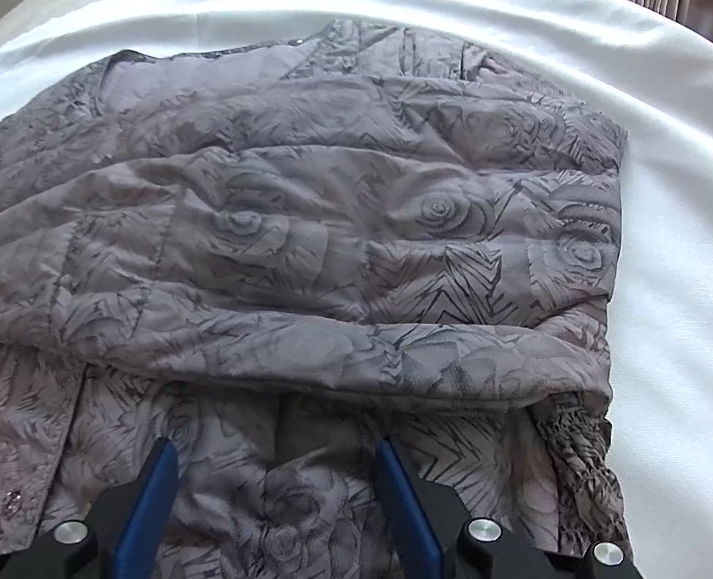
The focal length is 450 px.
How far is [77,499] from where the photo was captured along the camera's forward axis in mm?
114

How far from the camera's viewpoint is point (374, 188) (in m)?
0.162

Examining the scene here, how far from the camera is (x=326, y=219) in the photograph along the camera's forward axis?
0.155 metres

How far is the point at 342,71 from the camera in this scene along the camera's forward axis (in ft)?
0.789

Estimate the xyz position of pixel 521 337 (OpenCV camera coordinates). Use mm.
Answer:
(51, 13, 128)

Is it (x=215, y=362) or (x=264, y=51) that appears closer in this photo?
(x=215, y=362)

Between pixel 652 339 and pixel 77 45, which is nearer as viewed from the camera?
pixel 652 339

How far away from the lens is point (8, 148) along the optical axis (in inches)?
9.43

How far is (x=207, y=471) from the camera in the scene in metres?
0.121

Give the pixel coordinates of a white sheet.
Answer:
(710, 273)

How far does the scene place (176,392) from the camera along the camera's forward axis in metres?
0.135

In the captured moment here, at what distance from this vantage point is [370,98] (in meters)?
0.189

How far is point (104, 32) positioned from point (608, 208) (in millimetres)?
470

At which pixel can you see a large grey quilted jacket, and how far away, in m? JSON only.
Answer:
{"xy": [248, 273], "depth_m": 0.145}

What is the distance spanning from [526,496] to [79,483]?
143 mm

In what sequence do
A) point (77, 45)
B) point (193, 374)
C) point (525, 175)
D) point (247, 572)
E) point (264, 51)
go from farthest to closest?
point (77, 45), point (264, 51), point (525, 175), point (193, 374), point (247, 572)

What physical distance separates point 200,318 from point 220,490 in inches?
2.21

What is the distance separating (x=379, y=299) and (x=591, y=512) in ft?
0.317

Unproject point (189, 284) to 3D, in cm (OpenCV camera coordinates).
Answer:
(-5.6, -0.2, 14.3)
